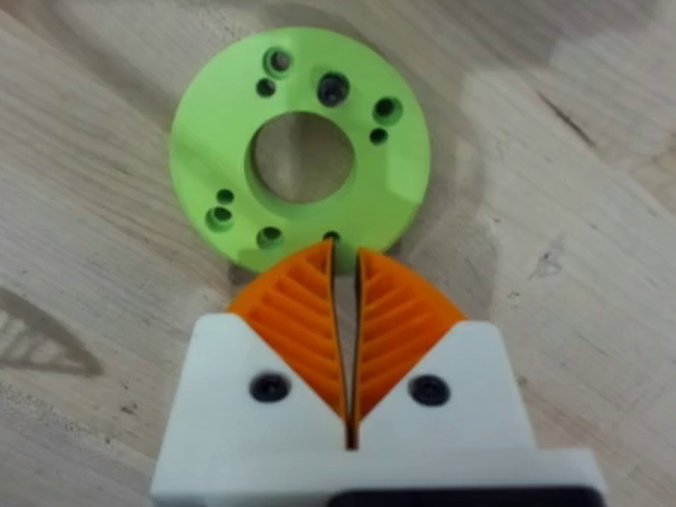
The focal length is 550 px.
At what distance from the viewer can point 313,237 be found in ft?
0.647

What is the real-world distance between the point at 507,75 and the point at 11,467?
10.82 inches

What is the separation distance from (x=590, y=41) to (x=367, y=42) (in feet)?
0.259

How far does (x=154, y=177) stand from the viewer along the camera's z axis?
0.670ft

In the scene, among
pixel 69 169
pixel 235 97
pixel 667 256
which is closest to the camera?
pixel 235 97

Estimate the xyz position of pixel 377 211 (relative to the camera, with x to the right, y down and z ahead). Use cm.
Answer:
(1.4, -1.5, 19.2)

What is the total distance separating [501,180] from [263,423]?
0.453 feet

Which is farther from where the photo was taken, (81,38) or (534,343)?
(534,343)

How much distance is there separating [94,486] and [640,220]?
271 mm

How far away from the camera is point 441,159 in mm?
207

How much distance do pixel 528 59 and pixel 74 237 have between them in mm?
182

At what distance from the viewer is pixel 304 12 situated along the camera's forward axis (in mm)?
185

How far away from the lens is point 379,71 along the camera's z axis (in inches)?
6.82

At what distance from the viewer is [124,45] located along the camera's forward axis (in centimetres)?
18.6

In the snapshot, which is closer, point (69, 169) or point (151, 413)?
point (69, 169)

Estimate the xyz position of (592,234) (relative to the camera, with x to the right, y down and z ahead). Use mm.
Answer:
(103, -8, 221)

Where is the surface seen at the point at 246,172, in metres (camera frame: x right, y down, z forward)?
(-0.032, -0.028, 0.187)

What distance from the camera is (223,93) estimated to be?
0.575ft

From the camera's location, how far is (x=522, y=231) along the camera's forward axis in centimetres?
21.9

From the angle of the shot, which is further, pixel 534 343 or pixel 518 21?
pixel 534 343

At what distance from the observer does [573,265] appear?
226 mm

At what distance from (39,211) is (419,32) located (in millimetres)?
155

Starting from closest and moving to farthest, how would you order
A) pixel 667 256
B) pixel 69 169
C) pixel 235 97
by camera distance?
1. pixel 235 97
2. pixel 69 169
3. pixel 667 256
